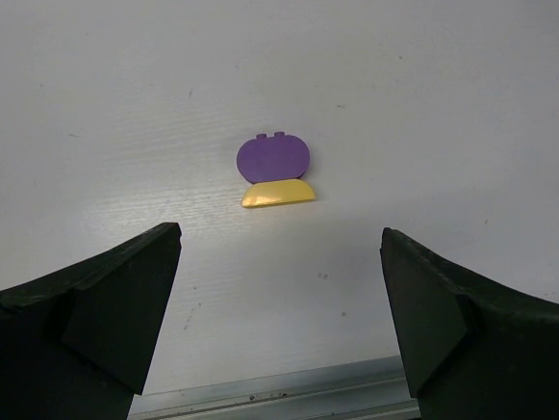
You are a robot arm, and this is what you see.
### Suppose you drive the end effector forward by 60 mm. Would you still come up short of the purple rounded lego?
yes

### Sideways adjustment for the purple rounded lego? Answer in millimetres. Tell me briefly.
Roughly 18 mm left.

